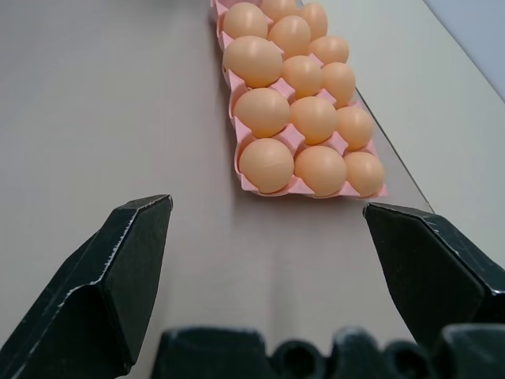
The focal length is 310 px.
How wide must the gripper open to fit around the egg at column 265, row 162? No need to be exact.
A gripper closing on the egg at column 265, row 162 needs an opening of about 0.04 meters.
